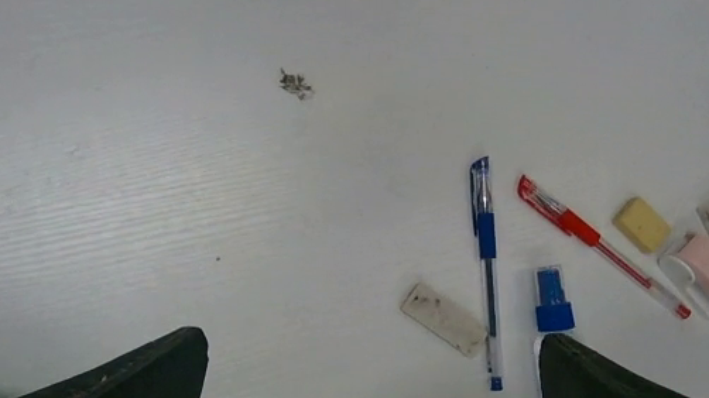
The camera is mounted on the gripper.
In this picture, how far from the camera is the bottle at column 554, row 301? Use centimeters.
33.8
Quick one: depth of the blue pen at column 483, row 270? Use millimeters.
352
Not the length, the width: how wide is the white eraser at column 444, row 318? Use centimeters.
2.4
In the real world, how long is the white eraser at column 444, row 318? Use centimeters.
5.6
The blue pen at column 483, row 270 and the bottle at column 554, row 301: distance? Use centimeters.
4.7
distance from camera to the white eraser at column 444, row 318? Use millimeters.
338
